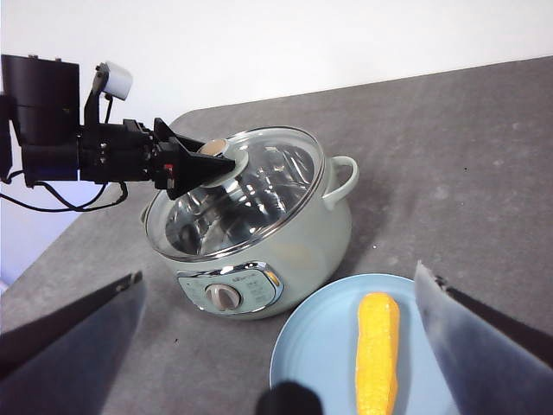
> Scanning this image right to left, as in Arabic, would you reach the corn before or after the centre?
before
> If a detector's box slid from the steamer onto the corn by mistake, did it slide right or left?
right
